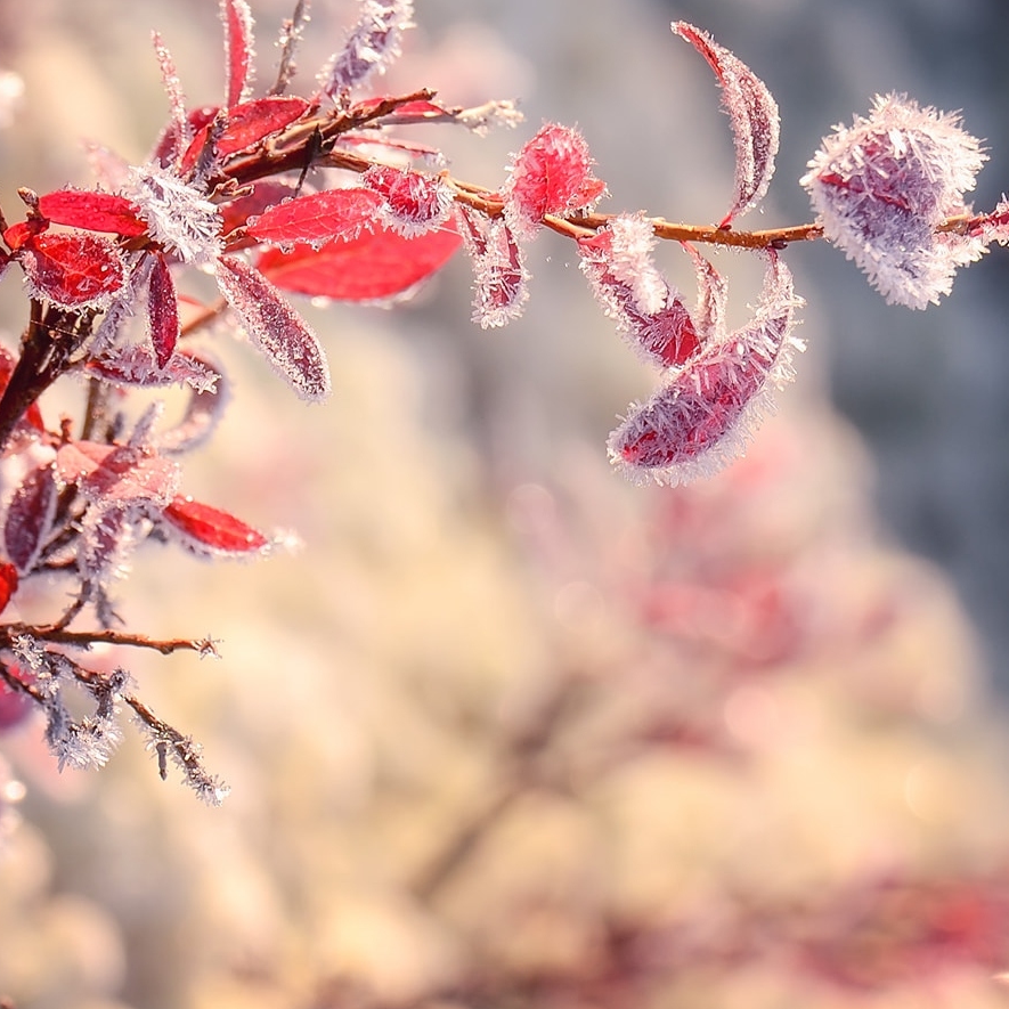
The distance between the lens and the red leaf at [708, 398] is 6in.
